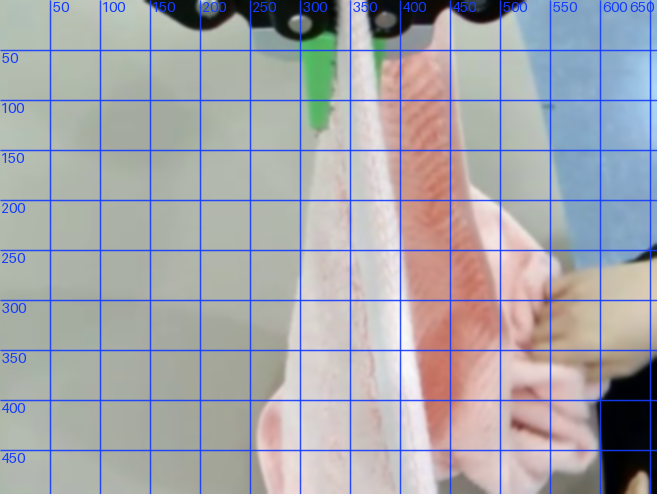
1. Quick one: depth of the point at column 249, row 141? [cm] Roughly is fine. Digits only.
53
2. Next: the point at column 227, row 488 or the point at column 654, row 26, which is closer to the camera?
point at column 227, row 488
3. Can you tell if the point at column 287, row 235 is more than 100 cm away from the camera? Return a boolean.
false
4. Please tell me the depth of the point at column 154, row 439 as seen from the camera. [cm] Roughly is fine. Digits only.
45
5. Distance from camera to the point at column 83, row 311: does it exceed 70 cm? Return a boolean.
false
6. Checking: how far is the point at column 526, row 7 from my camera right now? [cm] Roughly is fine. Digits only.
177
